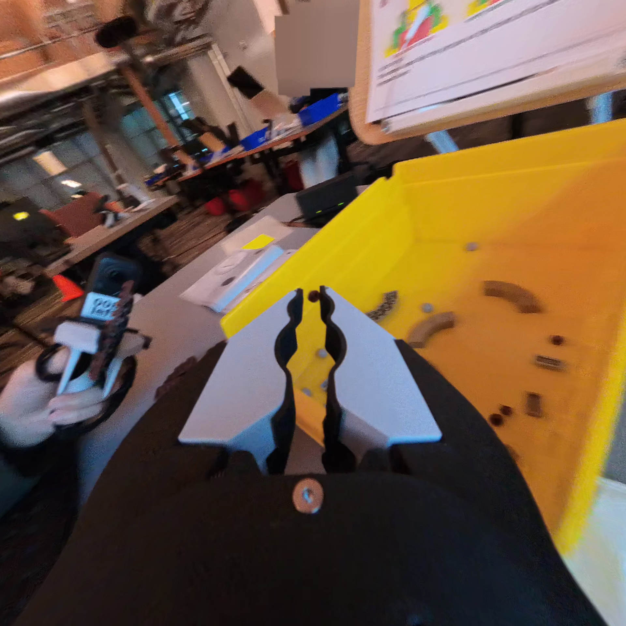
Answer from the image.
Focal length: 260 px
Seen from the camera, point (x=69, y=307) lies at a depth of 383cm.
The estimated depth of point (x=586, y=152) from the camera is 21cm.
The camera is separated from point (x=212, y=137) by 311cm.
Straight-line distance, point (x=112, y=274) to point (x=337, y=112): 237cm.
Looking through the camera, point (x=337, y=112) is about 207cm away.
